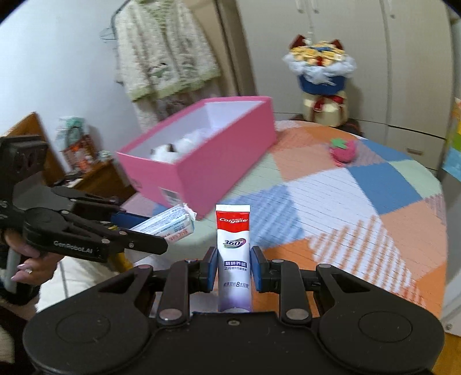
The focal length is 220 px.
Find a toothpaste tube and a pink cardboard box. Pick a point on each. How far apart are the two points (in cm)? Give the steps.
Toothpaste tube: pixel (173, 224), depth ≈ 21.9 cm
Pink cardboard box: pixel (241, 123), depth ≈ 36.2 cm
Offset in the image plane ≈ 18.1 cm
Depth offset = 36.2 - 21.9 = 14.3 cm
Total distance = √(offset in the image plane² + depth offset²) = √(18.1² + 14.3²) = 23.1 cm
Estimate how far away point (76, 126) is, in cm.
109.5
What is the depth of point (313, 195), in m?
0.34
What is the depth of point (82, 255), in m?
0.14
